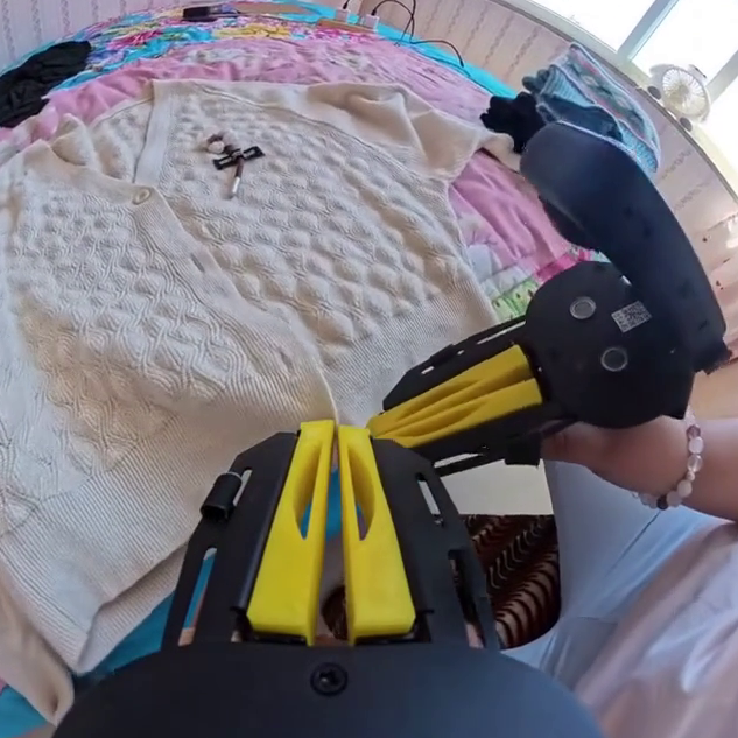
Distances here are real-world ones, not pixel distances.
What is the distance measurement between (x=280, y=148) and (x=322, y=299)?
0.757 feet

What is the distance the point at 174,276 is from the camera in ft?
0.77

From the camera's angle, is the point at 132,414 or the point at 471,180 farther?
the point at 471,180

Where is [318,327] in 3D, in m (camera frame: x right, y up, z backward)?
(-0.038, 0.033, -0.252)

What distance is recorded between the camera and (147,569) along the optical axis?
163mm

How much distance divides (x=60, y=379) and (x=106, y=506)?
0.10 metres

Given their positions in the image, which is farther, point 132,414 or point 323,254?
point 323,254

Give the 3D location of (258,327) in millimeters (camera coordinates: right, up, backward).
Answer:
(-80, 32, -233)

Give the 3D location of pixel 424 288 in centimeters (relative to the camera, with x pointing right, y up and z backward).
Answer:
(5.2, 7.5, -30.4)

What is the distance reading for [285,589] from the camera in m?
0.06

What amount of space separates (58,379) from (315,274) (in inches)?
8.54

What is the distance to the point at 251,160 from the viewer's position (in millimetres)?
322

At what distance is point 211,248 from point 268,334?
0.10m

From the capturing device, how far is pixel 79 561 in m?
0.14

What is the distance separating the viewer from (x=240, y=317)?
0.23 meters

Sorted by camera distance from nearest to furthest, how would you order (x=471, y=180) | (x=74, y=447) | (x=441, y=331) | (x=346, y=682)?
(x=346, y=682) < (x=74, y=447) < (x=441, y=331) < (x=471, y=180)

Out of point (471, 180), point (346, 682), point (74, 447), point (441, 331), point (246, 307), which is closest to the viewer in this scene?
point (346, 682)

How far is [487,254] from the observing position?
1.224 feet

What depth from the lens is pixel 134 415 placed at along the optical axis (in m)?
0.18

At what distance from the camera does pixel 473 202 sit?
402 mm

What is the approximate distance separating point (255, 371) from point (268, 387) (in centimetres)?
1.5

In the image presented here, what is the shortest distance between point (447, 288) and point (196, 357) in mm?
229

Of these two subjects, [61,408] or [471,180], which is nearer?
[61,408]
